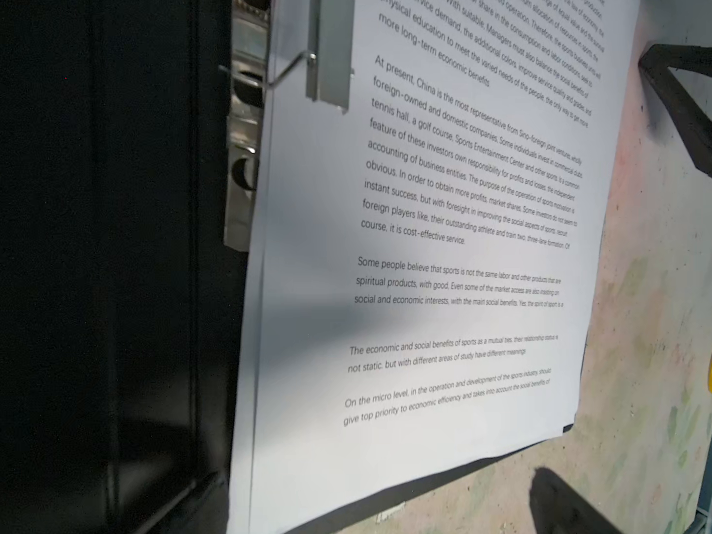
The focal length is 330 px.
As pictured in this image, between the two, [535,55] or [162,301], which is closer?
[162,301]

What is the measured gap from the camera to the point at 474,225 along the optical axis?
149 millimetres

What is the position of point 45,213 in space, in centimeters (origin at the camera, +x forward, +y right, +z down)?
(7.9, -6.9, -1.1)

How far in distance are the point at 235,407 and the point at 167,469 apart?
0.023 m

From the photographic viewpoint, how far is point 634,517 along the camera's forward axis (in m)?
0.310

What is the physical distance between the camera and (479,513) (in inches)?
7.01

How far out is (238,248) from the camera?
0.326ft

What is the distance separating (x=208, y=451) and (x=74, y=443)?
0.105 feet

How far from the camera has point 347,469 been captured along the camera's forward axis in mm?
126

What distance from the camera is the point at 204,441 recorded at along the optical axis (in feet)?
0.323

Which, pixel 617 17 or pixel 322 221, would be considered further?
pixel 617 17

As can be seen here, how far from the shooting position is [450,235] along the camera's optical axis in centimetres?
14.2

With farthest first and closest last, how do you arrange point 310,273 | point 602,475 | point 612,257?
point 602,475 > point 612,257 > point 310,273

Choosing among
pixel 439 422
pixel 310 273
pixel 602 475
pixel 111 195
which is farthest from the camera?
pixel 602 475

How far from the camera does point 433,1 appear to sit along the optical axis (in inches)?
4.99

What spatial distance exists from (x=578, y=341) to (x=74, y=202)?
0.258 meters

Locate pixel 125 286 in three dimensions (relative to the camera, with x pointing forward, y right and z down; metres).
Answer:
(0.087, -0.058, 0.005)

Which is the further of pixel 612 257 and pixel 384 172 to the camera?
pixel 612 257

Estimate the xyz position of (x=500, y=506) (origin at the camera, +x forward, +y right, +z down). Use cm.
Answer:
(18.8, 9.0, 13.9)

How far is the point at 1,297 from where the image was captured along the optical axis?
0.076 meters

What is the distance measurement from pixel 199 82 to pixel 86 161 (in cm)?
3.2

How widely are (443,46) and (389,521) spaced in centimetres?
19.3

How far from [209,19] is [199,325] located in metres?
0.076
